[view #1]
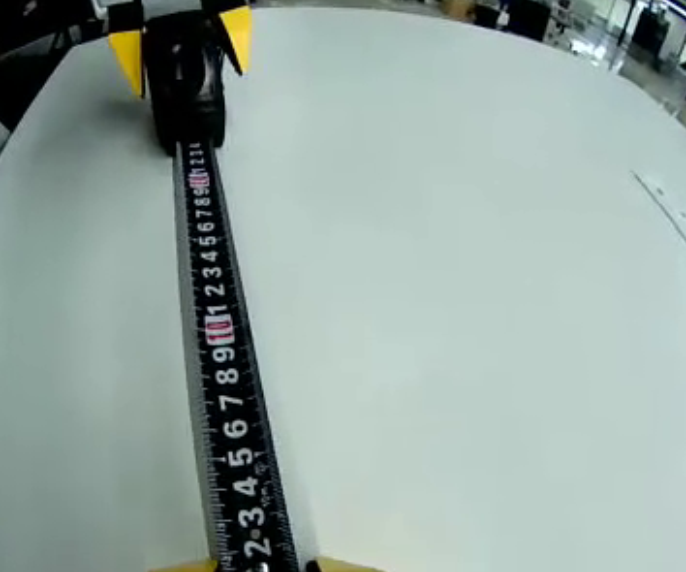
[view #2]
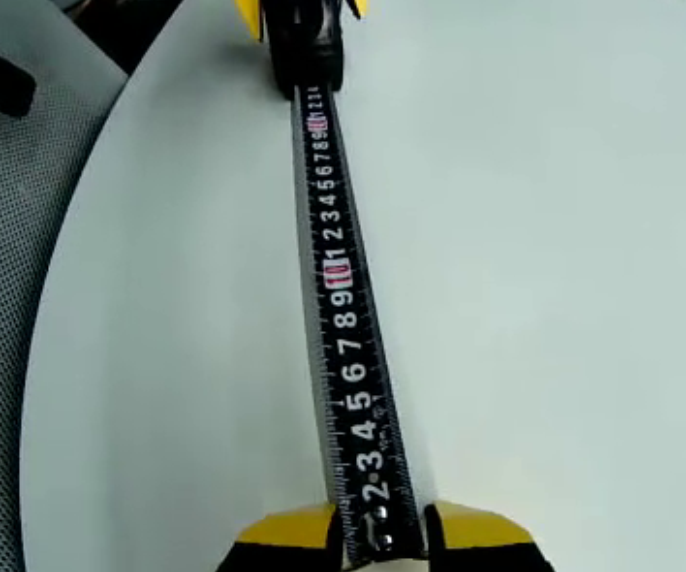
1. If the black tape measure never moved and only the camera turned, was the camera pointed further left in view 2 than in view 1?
yes
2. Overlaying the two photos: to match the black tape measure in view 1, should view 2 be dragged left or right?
left
